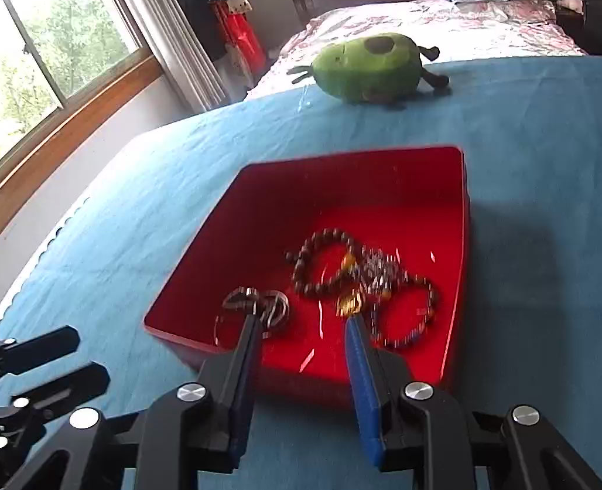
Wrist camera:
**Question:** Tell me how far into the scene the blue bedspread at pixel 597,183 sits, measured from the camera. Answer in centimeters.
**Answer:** 28.0

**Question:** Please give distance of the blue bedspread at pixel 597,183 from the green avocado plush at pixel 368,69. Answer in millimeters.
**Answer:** 367

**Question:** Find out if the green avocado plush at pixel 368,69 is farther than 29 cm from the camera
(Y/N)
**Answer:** Y

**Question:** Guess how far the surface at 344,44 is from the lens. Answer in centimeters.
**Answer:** 51.9

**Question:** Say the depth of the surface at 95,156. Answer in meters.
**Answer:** 1.491

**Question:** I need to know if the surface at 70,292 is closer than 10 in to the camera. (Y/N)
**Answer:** N

